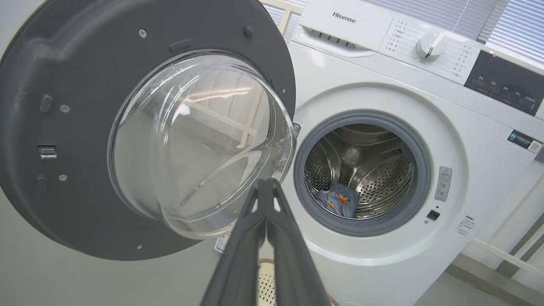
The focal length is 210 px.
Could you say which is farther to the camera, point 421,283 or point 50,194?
point 421,283

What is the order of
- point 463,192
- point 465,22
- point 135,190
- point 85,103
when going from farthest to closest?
point 465,22 > point 463,192 > point 135,190 > point 85,103

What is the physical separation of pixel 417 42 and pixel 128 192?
553mm

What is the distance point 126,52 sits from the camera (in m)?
0.176

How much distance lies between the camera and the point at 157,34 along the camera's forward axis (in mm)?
189

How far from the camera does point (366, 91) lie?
454 millimetres

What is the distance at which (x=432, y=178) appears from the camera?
44.7cm

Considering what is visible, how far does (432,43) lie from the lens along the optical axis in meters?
0.394

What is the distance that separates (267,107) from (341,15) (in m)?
0.283

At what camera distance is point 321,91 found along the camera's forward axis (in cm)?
47.1

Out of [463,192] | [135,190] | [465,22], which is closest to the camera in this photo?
[135,190]

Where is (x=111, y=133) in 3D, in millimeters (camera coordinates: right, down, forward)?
(-154, -15, 195)

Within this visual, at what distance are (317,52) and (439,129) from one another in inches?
12.03

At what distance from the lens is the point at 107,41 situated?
163 mm

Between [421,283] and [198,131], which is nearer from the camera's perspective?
[198,131]

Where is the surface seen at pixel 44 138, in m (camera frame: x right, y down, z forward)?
(-0.180, -0.008, 0.155)

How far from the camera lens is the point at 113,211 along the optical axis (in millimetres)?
231

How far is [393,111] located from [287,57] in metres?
0.261

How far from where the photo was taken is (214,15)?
22.4cm

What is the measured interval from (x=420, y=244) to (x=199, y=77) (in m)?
0.581

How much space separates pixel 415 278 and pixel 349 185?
0.330 m

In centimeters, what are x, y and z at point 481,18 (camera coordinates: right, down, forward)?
(91.7, -57.8, 84.6)

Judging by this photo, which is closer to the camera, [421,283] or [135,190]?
[135,190]
